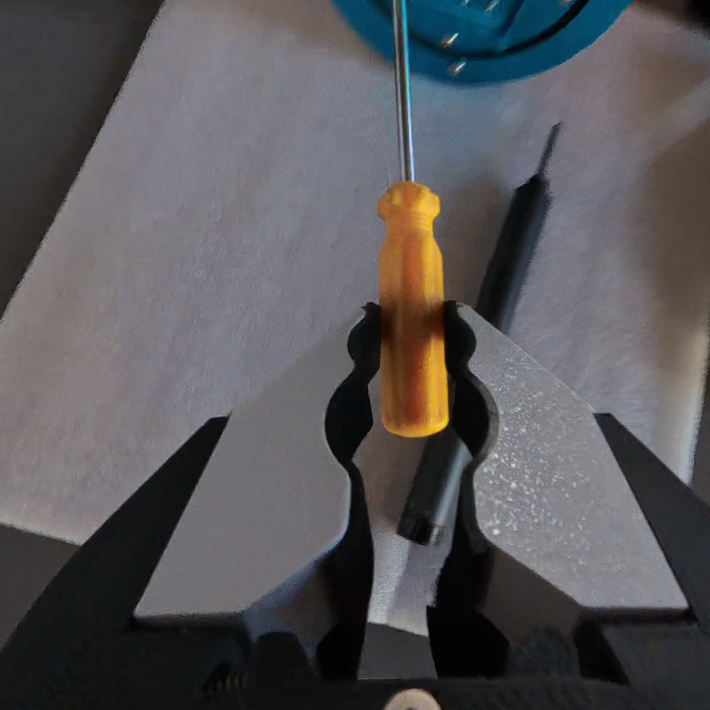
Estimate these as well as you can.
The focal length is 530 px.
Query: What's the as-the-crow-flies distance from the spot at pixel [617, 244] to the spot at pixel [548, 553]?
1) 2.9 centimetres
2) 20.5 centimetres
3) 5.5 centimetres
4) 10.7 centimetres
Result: 2
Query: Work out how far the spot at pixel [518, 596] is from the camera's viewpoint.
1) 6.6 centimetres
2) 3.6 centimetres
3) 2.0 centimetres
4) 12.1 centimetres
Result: 1
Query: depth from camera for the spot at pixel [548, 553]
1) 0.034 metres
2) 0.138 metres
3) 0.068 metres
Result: 3
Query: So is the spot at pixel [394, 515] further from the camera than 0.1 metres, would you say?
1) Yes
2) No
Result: 1
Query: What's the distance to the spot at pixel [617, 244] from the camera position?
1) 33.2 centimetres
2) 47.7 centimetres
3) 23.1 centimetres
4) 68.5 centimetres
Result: 3
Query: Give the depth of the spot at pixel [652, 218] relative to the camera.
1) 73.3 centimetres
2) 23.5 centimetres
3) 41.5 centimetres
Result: 2
